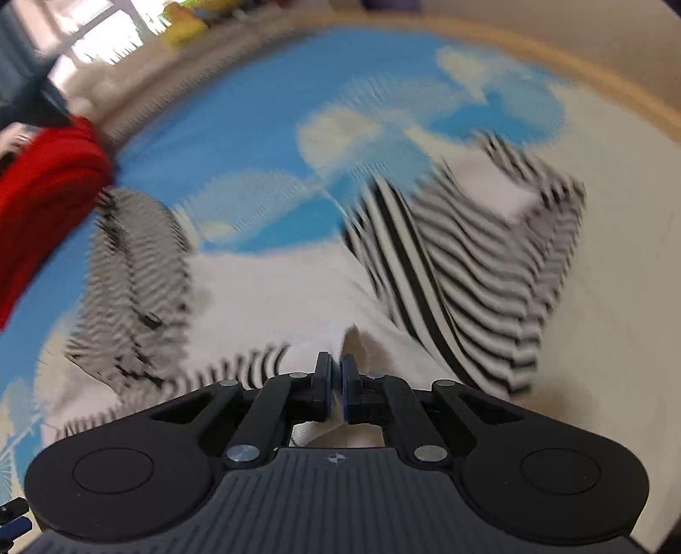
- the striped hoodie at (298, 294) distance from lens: 29.0 centimeters
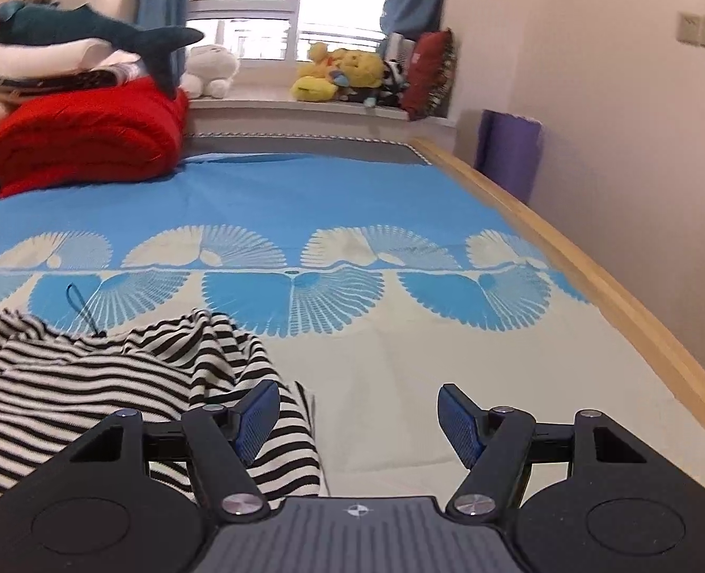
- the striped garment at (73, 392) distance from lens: 28.1 centimeters
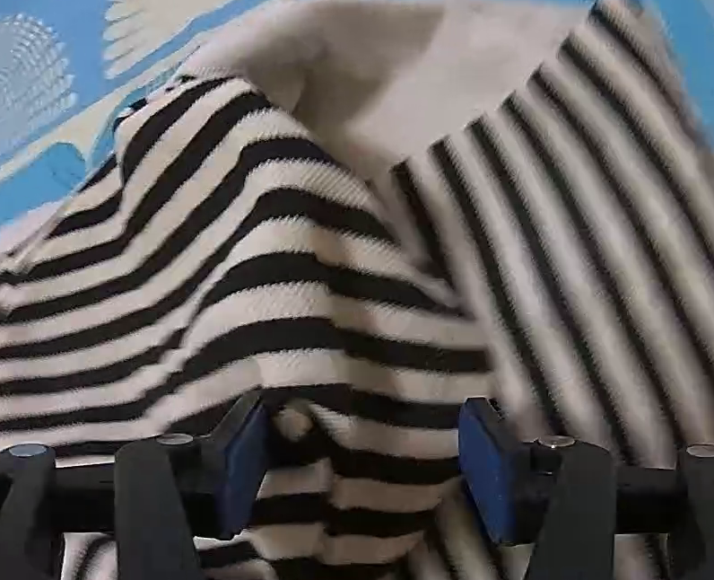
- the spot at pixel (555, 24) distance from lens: 23.7 centimeters
